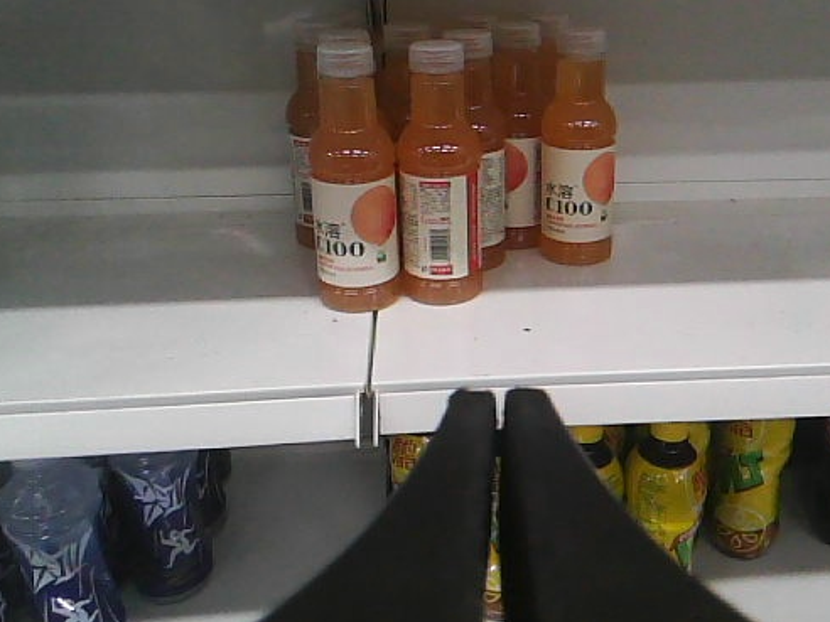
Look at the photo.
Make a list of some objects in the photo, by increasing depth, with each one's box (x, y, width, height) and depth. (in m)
orange juice bottle: [310, 40, 90, 272]; 0.598 m
orange juice bottle: [396, 40, 86, 265]; 0.610 m
orange juice bottle: [378, 24, 50, 113]; 0.631 m
orange juice bottle: [444, 29, 62, 241]; 0.653 m
orange juice bottle: [540, 29, 76, 236]; 0.686 m
orange juice bottle: [494, 22, 48, 227]; 0.705 m
orange juice bottle: [285, 20, 41, 228]; 0.708 m
orange juice bottle: [533, 13, 36, 95]; 0.742 m
dark blue bottle: [108, 452, 105, 150]; 0.745 m
yellow package: [712, 420, 83, 140]; 0.762 m

